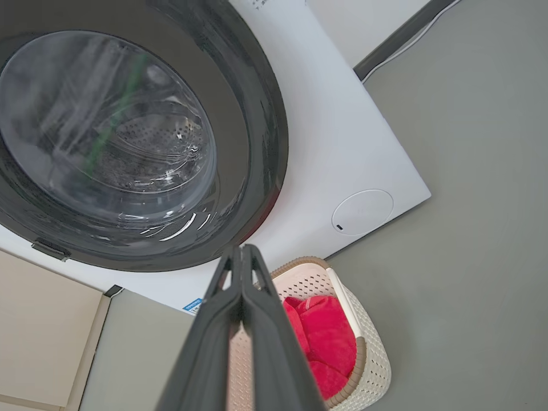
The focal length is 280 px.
Please compare the spot at pixel (286,57) and the spot at pixel (189,124) and say which is nearer to the camera. Return JSON.
=> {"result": "spot at pixel (286,57)"}
which is deeper the spot at pixel (280,164) or the spot at pixel (45,395)
Return JSON.
=> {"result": "spot at pixel (45,395)"}
Tell me how far into the scene the spot at pixel (294,61) sits, measured from the camera. [cm] No need to be exact. Return JSON.
=> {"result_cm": 33}
Need depth of the spot at pixel (11,119) from the camera. [cm] No need to be exact. Return JSON.
=> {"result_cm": 32}
Guess how far the spot at pixel (187,75) is from the lens. [cm] No need to be exact. Return JSON.
=> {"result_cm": 30}
Please compute the straight-line distance between the spot at pixel (11,119) and the spot at pixel (286,57). [cm] No need to be exact. Return JSON.
=> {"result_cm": 37}
